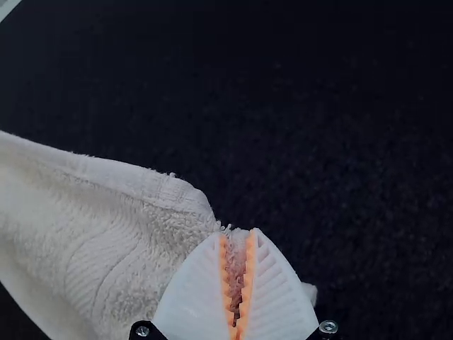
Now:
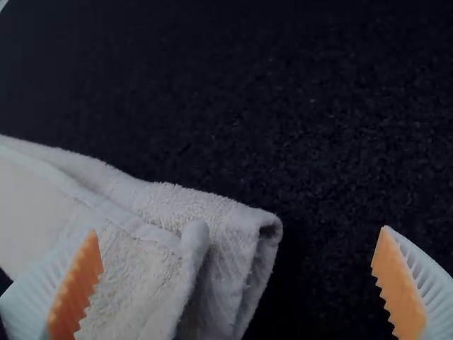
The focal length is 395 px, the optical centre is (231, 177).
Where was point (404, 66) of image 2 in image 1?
[419, 188]
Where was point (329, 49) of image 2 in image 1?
[361, 161]
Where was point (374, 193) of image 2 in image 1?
[382, 289]
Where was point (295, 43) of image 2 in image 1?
[332, 149]
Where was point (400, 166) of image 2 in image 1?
[404, 271]
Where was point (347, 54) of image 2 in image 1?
[375, 169]
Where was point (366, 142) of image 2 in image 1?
[381, 249]
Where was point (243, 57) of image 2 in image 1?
[283, 151]
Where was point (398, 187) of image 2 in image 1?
[400, 287]
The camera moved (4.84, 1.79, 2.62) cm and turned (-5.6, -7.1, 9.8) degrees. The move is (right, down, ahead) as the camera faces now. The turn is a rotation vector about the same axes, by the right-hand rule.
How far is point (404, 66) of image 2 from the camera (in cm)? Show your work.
Same point in image 1: (419, 188)
Lens distortion: too large to triangulate
Depth by eye ≈ 15.4 cm
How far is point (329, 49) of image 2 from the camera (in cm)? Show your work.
Same point in image 1: (361, 161)
Lens distortion: too large to triangulate
Depth by eye ≈ 17.6 cm
